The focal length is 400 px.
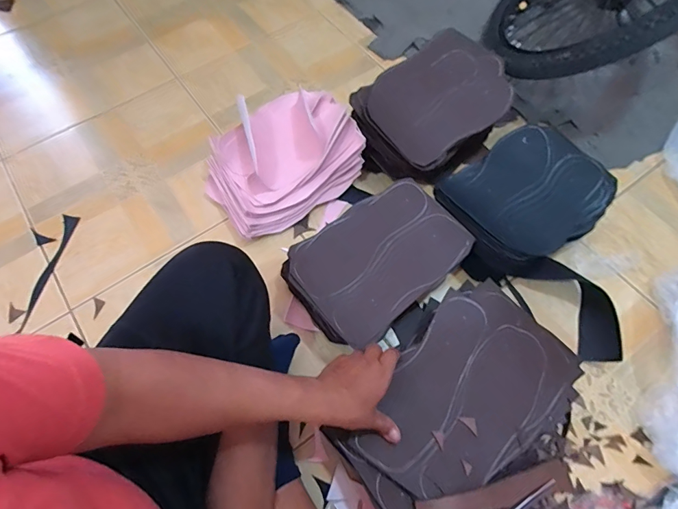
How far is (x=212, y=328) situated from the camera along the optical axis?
475mm

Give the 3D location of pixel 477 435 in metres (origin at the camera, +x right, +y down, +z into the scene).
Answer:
(0.177, 0.232, 0.523)

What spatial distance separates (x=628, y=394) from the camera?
62.0 centimetres

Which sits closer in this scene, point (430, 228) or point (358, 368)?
point (358, 368)

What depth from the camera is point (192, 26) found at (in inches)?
38.85

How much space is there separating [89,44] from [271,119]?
0.583 metres

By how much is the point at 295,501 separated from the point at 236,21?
104.3 centimetres

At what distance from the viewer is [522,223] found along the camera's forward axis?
0.661 m

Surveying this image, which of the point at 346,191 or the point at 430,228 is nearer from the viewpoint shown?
the point at 430,228

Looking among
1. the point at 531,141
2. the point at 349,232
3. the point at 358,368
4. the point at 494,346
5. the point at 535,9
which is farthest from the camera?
the point at 535,9

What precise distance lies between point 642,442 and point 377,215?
1.652ft

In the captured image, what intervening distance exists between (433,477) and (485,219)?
0.395 m

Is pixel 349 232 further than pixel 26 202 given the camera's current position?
No

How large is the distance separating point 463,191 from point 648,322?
36.2cm

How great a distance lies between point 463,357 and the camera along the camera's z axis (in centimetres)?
57.0

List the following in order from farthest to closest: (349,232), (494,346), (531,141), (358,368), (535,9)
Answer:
(535,9) > (531,141) > (349,232) > (494,346) > (358,368)

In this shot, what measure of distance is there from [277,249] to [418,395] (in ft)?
1.125

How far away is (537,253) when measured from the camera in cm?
64.1

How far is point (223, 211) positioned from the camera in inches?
29.47

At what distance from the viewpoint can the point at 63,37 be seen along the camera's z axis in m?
0.980

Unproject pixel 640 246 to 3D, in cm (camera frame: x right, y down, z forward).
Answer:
(53.2, -1.4, 73.0)

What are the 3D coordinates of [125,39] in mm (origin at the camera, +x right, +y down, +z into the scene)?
(-539, -542, 993)

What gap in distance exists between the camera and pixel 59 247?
27.88 inches
